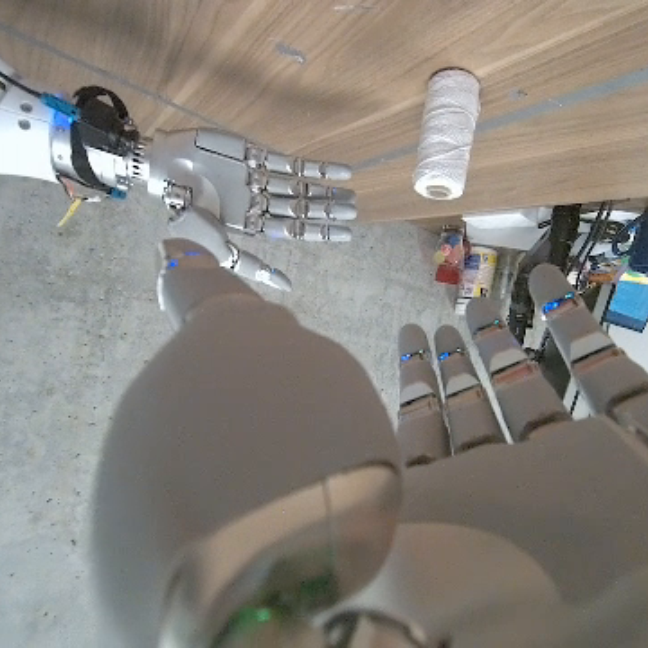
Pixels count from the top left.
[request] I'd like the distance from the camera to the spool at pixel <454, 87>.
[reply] about 0.368 metres
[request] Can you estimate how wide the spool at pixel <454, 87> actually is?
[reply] about 0.047 metres
